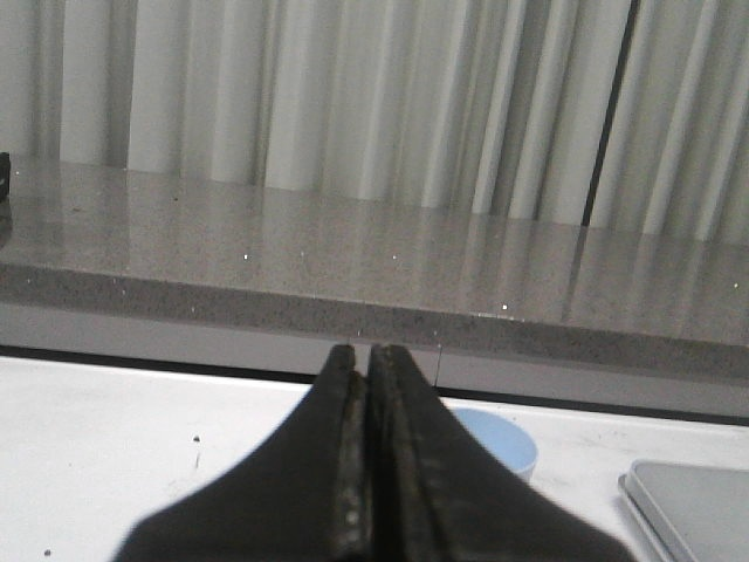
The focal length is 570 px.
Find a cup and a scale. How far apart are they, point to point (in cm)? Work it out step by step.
Cup: at (502, 439), depth ~ 41.4 cm
Scale: at (691, 505), depth ~ 41.9 cm
Difference in the image plane ~ 14.6 cm
Depth difference = 41.9 - 41.4 = 0.5 cm
Distance = sqrt(difference in the image plane**2 + depth difference**2) = sqrt(14.6**2 + 0.5**2) = 14.6 cm
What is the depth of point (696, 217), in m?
1.134
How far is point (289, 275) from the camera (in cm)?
63.1
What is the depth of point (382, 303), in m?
0.584
